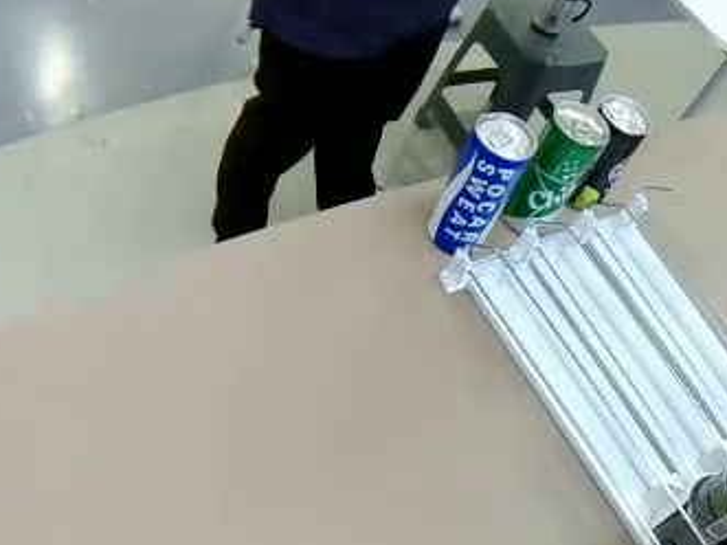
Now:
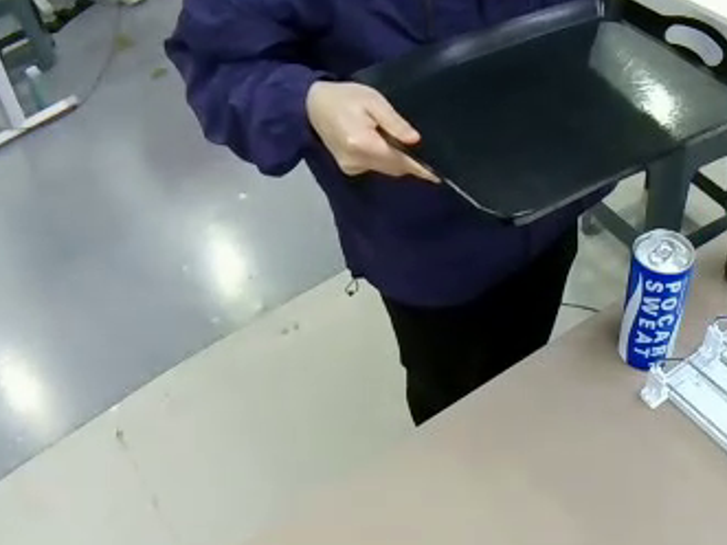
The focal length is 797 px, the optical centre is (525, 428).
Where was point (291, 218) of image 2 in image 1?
[129, 34]
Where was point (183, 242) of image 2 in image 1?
[20, 33]
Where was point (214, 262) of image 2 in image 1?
[44, 59]
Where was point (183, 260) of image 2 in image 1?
[15, 49]
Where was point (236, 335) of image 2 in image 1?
[44, 136]
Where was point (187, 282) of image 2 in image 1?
[13, 72]
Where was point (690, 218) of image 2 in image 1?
hidden
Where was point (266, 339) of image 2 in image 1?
[73, 148]
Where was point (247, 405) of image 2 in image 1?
[35, 210]
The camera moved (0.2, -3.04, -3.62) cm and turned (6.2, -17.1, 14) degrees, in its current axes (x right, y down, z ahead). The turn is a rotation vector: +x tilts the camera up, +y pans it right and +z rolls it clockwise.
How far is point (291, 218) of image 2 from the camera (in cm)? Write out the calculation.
In image 1: (129, 34)
Lens distortion: too large to triangulate
Depth by eye ≈ 211.7 cm
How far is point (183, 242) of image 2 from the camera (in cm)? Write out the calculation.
In image 1: (20, 33)
Lens distortion: too large to triangulate
Depth by eye ≈ 206.5 cm
